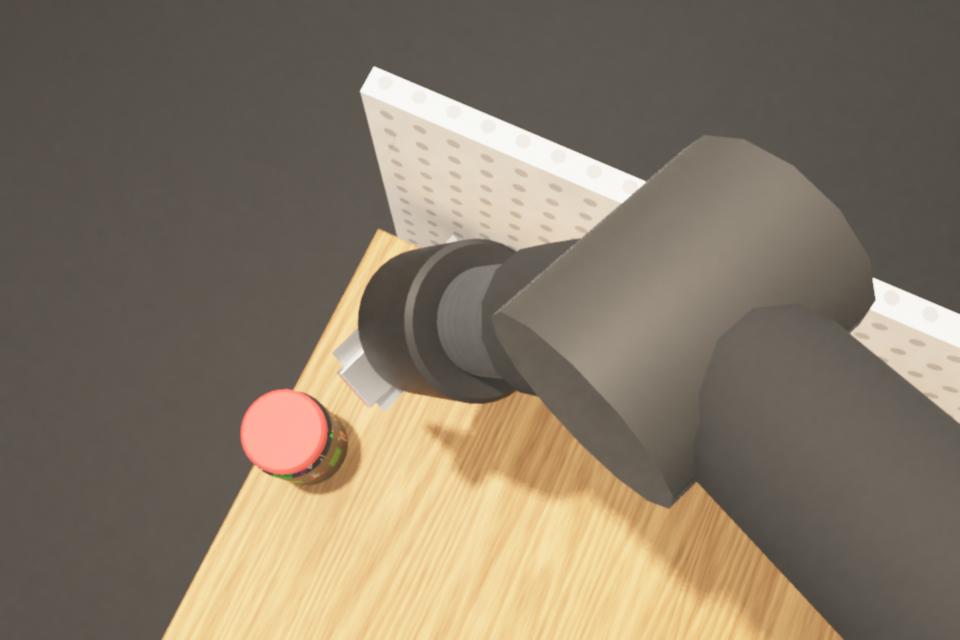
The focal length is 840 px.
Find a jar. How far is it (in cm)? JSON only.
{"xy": [294, 437], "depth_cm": 56.2}
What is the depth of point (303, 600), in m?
0.631
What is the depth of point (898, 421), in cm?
19.7
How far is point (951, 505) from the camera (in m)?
0.184
